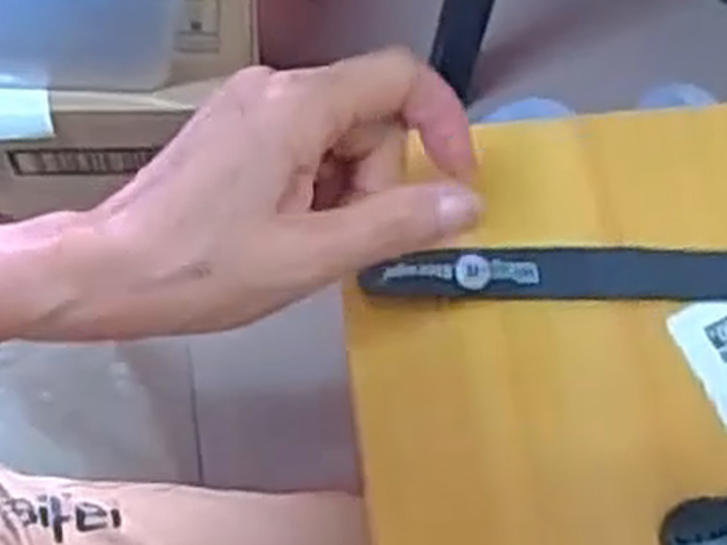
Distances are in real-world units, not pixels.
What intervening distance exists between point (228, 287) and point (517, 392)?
14.4 centimetres

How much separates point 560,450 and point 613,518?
0.030 m

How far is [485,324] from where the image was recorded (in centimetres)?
43.7

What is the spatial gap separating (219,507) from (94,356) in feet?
1.215

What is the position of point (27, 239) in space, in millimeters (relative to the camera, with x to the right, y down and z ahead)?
(-96, -9, 339)

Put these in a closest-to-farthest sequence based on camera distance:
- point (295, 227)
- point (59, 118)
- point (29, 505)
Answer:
point (295, 227), point (29, 505), point (59, 118)

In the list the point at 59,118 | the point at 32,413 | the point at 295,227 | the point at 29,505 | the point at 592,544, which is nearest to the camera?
the point at 295,227

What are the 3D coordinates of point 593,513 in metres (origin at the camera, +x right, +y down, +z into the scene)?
(0.081, 0.085, 0.421)

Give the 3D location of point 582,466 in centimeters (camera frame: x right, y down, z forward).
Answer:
(7.8, 6.9, 42.3)

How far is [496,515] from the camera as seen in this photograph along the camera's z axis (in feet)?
1.397

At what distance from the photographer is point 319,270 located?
1.078 feet

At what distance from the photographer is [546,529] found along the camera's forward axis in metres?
0.423

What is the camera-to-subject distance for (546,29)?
1.125m

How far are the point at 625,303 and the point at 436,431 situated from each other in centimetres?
8.7

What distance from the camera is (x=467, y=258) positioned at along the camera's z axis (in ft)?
1.439

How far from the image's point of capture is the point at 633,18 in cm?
112.3

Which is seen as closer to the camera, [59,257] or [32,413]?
[59,257]

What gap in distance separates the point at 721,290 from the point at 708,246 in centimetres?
1.8

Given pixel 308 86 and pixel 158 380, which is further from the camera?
pixel 158 380

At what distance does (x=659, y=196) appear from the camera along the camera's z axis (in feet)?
1.489

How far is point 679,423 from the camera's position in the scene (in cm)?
43.1

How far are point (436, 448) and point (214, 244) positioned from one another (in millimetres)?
142

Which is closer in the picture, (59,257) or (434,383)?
(59,257)
